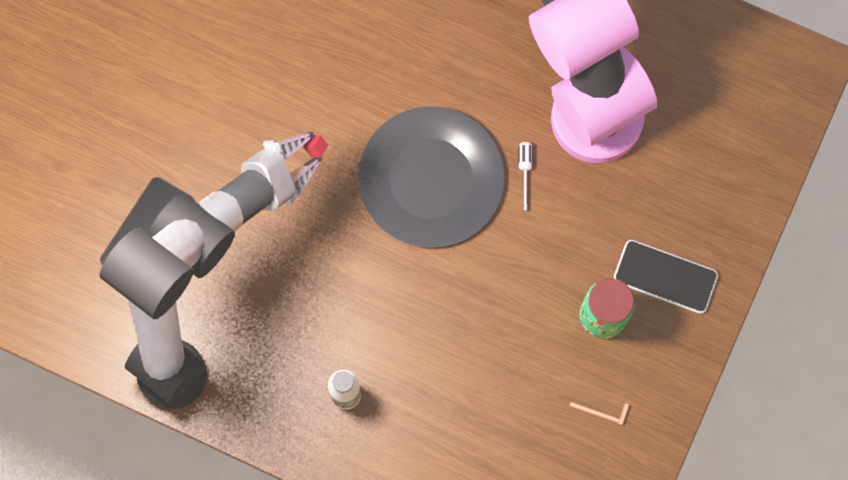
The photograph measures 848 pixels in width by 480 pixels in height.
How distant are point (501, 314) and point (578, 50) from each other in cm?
43.8

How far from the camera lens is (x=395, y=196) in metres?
2.80

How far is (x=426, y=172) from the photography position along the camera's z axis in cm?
280.6

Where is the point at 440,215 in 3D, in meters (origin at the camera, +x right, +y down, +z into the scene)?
(0.025, -0.037, 2.791)

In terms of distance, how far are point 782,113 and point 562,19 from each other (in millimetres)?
468

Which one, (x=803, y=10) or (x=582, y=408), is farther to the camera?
(x=803, y=10)

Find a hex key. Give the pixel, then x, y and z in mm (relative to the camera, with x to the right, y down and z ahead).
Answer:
(601,414), at (264, 259, 2720)

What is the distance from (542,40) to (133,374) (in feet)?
2.49

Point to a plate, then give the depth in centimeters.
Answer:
(431, 177), 280.5 centimeters

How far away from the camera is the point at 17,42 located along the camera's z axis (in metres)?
2.85

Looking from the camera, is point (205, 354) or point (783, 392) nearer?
point (205, 354)

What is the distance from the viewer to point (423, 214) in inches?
109.89

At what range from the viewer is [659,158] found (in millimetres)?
2818

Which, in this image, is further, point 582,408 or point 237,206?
point 582,408

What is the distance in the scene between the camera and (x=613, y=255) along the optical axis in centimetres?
278.3

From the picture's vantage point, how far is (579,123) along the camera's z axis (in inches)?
105.80

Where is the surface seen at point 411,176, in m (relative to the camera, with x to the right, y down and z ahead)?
(-0.019, -0.097, 2.805)

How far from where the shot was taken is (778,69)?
2.85 m

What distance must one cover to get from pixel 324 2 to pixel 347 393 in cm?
64.5
